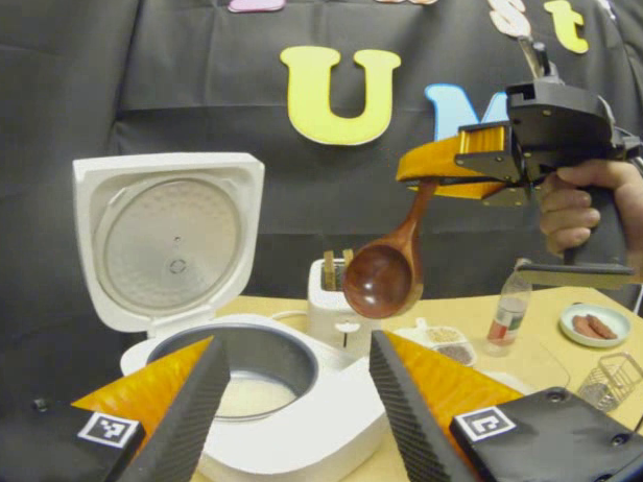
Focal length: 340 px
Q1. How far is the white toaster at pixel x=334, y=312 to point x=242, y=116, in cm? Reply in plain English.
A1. The segment joining the white toaster at pixel x=334, y=312 and point x=242, y=116 has a length of 67.5 cm.

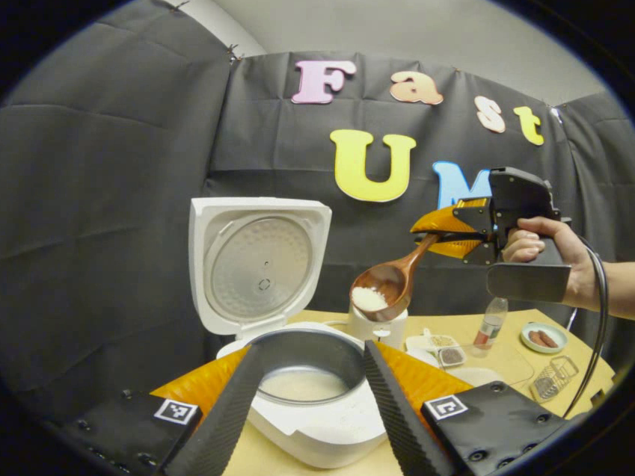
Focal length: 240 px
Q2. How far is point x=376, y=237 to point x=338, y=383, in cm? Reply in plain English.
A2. The segment joining point x=376, y=237 and point x=338, y=383 has a length of 66.9 cm.

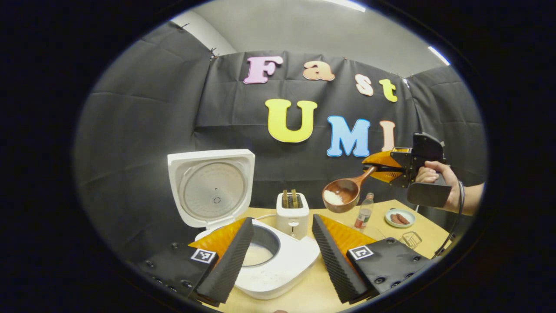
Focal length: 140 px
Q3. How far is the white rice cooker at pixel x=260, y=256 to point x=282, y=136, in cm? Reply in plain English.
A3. The segment joining the white rice cooker at pixel x=260, y=256 and point x=282, y=136 has a length of 78.4 cm.

